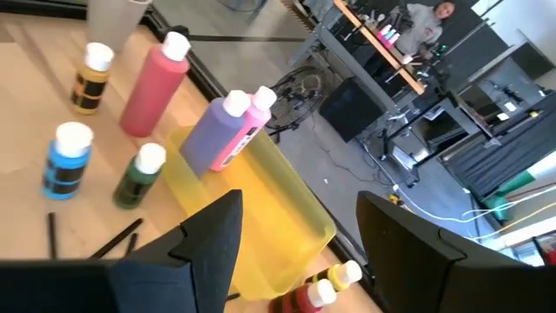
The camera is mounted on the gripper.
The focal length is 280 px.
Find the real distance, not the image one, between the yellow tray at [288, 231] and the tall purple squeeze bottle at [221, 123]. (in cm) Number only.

24.6

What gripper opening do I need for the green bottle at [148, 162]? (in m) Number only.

0.031

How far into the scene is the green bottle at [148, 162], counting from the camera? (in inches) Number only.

11.5

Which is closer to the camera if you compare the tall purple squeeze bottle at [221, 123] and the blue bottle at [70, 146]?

blue bottle

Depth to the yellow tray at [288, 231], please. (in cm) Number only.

49.1

